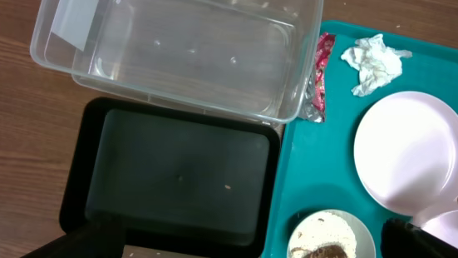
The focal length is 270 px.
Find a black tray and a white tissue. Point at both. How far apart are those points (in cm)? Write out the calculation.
Black tray: at (173, 168), depth ≈ 39.7 cm
White tissue: at (372, 57), depth ≈ 40.3 cm
Difference across the image ≈ 33.9 cm
Depth difference = 40.3 − 39.7 = 0.6 cm
Total distance = √(difference across the image² + depth difference²) = √(33.9² + 0.6²) = 33.9 cm
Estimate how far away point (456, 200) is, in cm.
41.4
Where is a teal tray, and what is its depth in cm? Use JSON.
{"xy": [318, 185], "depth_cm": 41.1}
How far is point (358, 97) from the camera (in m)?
0.425
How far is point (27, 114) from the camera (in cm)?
39.1
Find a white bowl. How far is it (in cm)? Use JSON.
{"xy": [363, 249], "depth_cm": 38.0}
